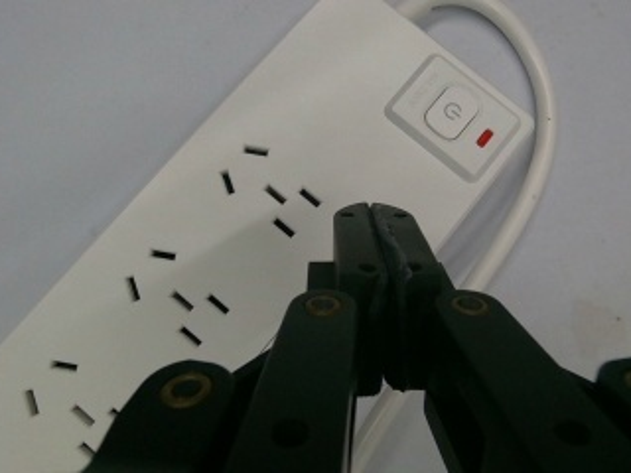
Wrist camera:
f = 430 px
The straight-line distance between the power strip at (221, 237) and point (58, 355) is 6.0 centimeters.
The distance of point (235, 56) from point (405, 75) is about 6.9 centimeters.
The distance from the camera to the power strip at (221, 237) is 13.6 centimeters.
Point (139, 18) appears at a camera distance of 17.1 centimeters.
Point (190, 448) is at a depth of 5.1 centimeters.
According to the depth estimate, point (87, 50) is 17.0 centimeters from the camera.
